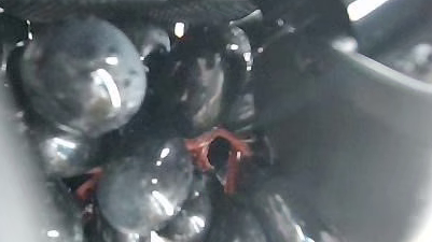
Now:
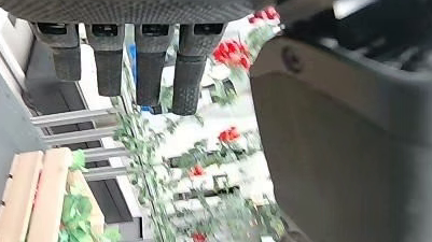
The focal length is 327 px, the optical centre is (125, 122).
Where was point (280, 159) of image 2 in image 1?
on the gripper
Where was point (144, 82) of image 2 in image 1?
moved
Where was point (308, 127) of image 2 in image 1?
on the gripper
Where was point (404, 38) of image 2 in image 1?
on the gripper
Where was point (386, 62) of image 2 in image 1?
on the gripper
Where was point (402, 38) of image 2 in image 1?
on the gripper
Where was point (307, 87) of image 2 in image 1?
on the gripper
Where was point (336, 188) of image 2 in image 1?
on the gripper
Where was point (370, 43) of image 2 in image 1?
on the gripper
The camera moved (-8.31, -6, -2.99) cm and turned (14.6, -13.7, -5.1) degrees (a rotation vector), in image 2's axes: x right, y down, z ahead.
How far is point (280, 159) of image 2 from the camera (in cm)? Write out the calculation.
Match in image 1: it moves with the camera, so can't triangulate
Depth: about 8.7 cm
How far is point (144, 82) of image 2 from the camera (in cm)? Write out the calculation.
Match in image 1: it moved, so can't triangulate
Depth: about 15.5 cm
